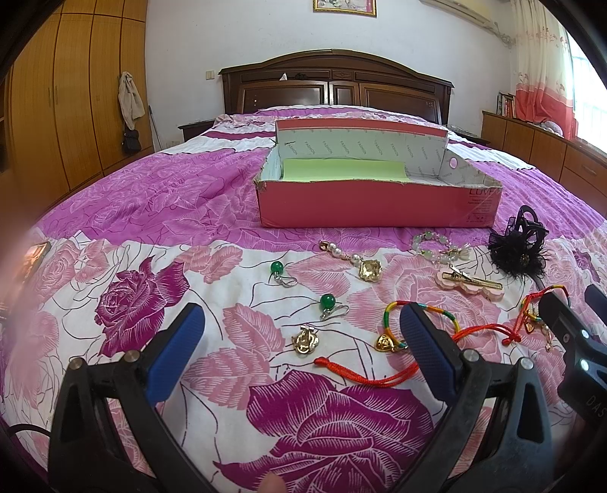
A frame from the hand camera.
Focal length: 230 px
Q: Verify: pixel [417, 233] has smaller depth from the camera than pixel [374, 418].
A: no
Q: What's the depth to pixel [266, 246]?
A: 20 cm
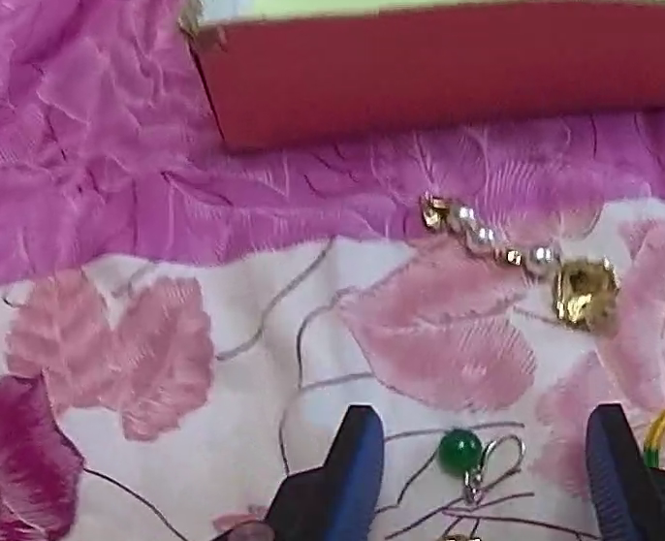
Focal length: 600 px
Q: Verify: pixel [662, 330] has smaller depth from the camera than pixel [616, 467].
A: no
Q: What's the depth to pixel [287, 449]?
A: 13 cm
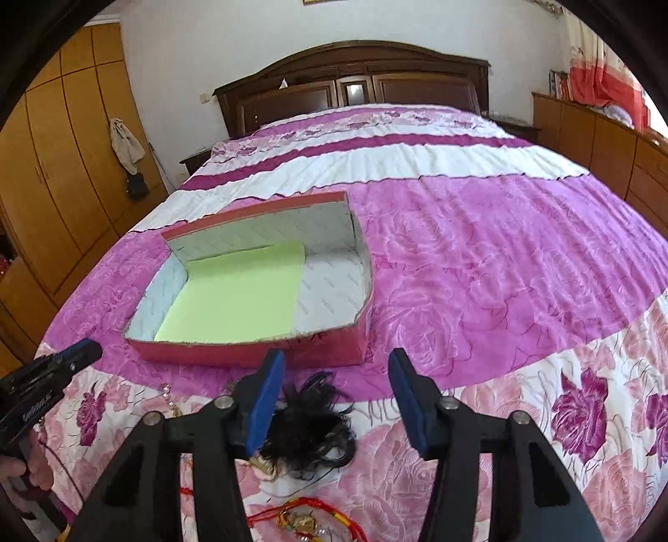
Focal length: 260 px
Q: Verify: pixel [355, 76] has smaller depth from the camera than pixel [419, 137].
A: no
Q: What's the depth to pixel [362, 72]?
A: 128 cm
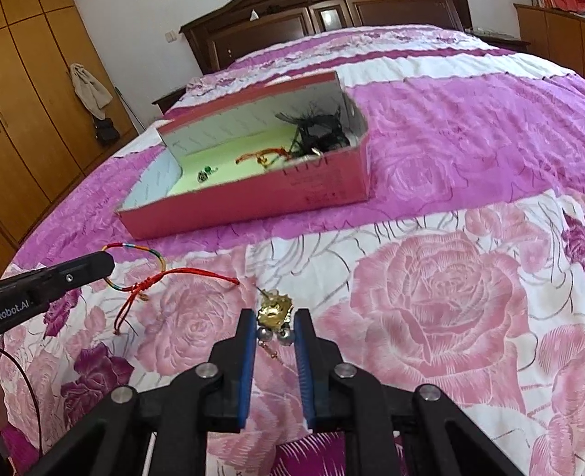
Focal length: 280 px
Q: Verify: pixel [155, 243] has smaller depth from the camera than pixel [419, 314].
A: no
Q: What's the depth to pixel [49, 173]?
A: 137 cm
